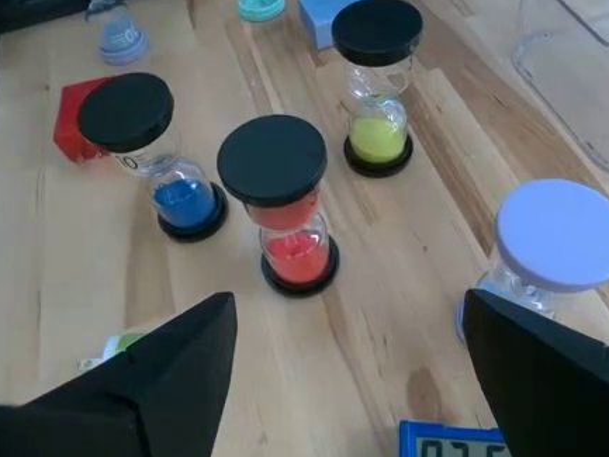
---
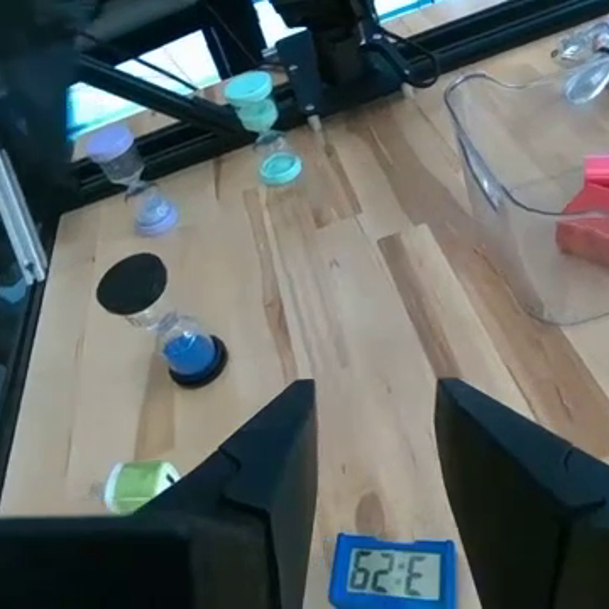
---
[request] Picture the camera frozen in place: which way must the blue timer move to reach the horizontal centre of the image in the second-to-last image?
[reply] Left
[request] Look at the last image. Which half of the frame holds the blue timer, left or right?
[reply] Right
